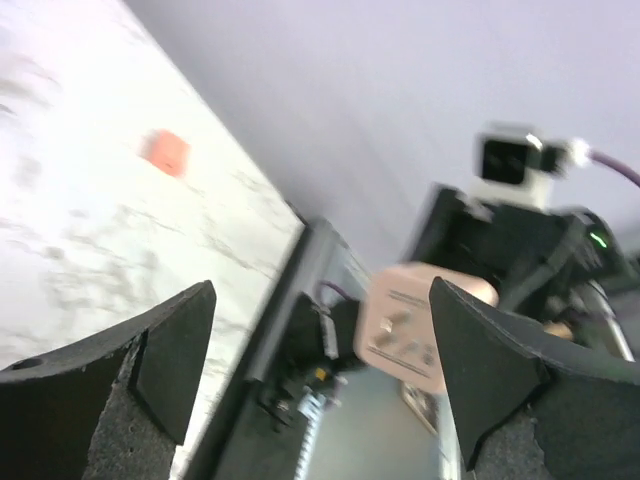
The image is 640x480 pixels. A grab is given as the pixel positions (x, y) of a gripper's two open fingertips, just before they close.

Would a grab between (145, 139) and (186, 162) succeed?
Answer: Yes

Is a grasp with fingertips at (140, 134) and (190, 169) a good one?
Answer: Yes

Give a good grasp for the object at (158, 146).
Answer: [[141, 138], [187, 170]]

